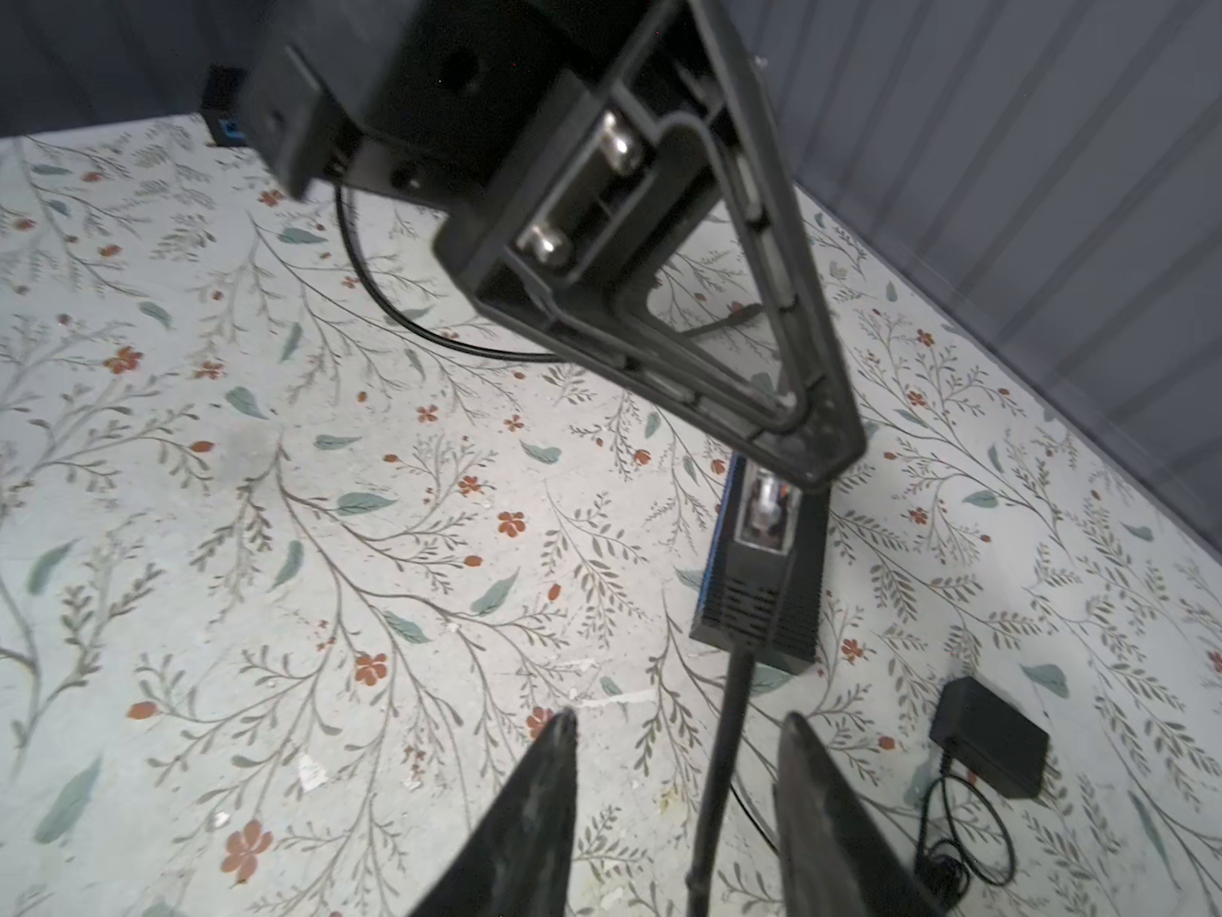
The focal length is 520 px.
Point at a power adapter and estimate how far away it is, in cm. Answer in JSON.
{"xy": [983, 730], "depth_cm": 27.5}
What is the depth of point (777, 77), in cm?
58.1
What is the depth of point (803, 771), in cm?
7.5
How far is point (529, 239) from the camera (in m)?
0.096
